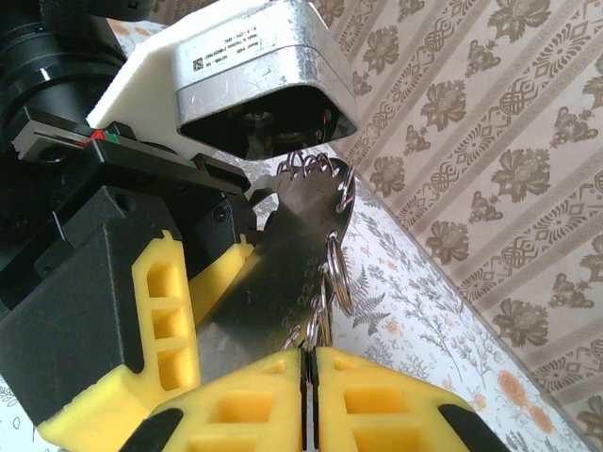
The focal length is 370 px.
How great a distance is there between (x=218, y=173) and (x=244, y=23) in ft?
0.243

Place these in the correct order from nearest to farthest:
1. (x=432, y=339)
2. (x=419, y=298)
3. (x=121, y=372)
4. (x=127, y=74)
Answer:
(x=121, y=372)
(x=127, y=74)
(x=432, y=339)
(x=419, y=298)

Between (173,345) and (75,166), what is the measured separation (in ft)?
0.183

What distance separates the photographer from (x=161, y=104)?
11.4cm

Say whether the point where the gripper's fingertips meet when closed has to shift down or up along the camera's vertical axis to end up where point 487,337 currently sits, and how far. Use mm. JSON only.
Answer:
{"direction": "down", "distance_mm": 108}

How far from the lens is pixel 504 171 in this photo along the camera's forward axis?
1.549ft

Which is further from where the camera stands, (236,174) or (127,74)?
(236,174)

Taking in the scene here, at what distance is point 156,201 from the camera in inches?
4.45

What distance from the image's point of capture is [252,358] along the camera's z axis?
0.367ft

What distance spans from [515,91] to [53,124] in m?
0.500

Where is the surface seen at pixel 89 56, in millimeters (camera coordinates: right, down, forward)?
(-82, -64, 138)

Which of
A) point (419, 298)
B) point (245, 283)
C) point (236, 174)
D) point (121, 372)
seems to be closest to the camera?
point (121, 372)

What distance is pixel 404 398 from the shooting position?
0.215 feet

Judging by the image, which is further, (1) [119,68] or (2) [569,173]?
(2) [569,173]

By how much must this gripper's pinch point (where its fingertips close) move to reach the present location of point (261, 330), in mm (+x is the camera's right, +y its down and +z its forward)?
(-14, -3, 21)

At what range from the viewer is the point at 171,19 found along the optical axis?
728 millimetres

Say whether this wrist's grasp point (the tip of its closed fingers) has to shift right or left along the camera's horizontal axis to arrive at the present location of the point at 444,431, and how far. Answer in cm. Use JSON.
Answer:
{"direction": "right", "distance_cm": 2.0}

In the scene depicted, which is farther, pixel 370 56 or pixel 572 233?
pixel 370 56

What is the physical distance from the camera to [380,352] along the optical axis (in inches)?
14.65

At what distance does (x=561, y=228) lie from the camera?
0.436 metres

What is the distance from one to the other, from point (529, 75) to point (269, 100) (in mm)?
470

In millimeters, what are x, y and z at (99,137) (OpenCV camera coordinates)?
(-59, -25, 105)

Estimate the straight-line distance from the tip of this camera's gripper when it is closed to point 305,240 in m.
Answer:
0.041

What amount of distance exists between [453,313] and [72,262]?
0.464 meters

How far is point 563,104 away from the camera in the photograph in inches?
16.39

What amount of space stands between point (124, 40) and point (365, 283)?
50.7 centimetres

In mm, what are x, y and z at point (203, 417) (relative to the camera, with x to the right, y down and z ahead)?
(-17, 32, 62)
